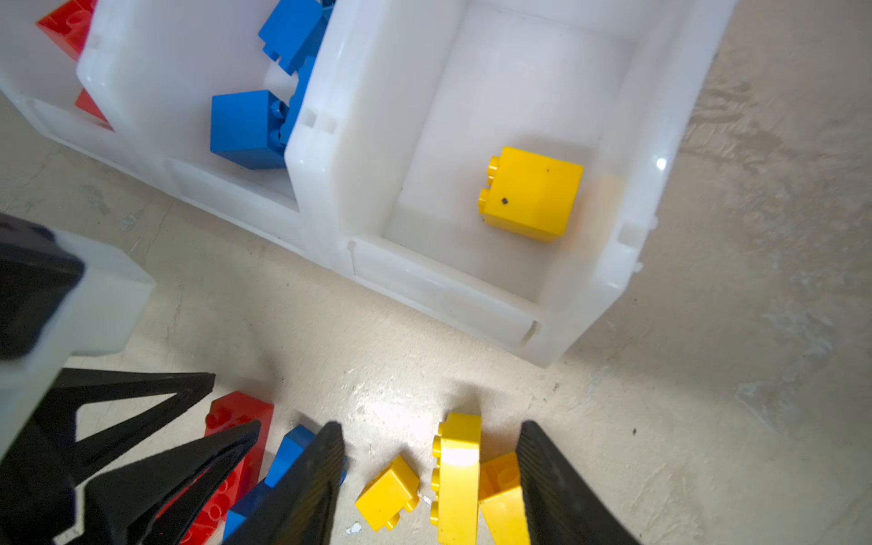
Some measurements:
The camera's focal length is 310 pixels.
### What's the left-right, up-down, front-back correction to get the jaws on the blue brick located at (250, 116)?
It's 4.0 inches to the left, 3.2 inches up and 5.3 inches forward.

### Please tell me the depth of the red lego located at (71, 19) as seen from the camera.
6.8 inches or so.

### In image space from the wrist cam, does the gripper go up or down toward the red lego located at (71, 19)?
Up in the wrist-cam view.

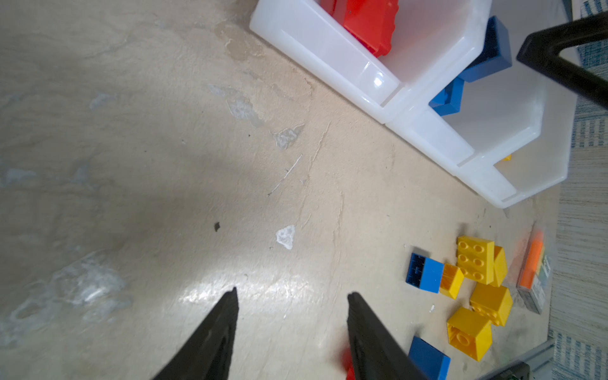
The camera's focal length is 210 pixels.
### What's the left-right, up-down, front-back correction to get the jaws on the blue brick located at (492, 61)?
It's 6.3 inches to the right, 3.7 inches up and 5.0 inches forward.

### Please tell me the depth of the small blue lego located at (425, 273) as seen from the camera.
8.9 inches or so.

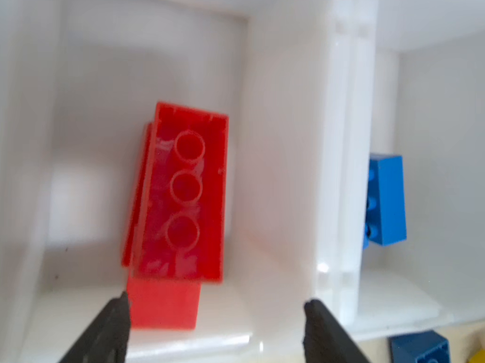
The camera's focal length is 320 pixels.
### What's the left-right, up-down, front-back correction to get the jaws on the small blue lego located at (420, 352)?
It's 5.5 inches to the right, 5.1 inches down and 2.7 inches forward.

